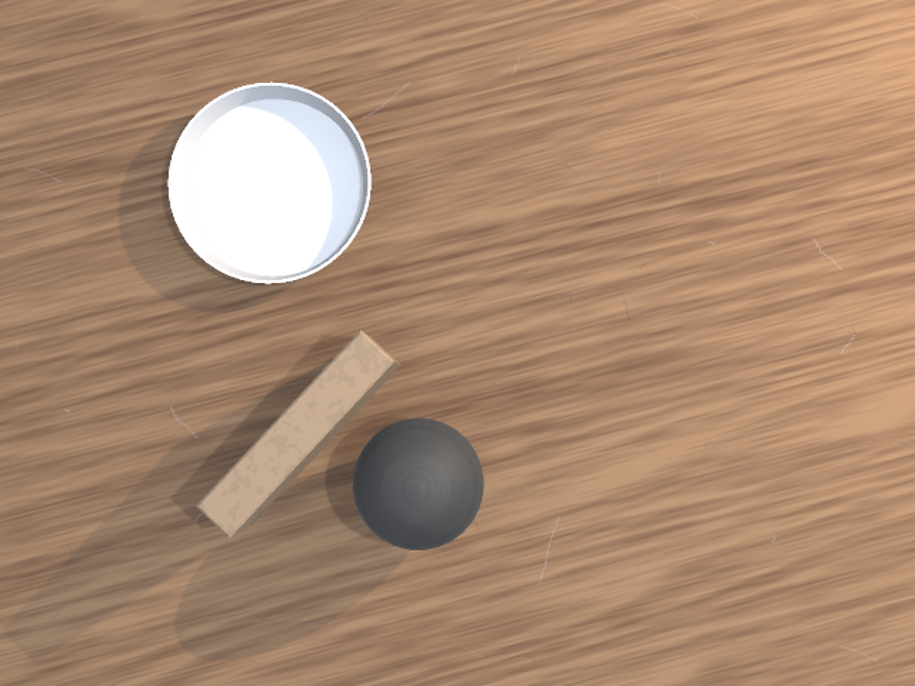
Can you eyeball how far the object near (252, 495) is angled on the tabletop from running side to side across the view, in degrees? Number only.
47
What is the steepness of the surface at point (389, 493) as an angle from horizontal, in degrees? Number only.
23
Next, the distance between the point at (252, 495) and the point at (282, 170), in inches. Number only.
5
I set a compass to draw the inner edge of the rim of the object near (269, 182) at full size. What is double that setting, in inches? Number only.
3
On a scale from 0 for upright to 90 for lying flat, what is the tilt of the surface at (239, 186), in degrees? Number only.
90
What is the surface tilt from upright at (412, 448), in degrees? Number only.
53
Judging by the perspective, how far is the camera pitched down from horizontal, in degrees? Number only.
87
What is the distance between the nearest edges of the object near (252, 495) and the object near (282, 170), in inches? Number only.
1
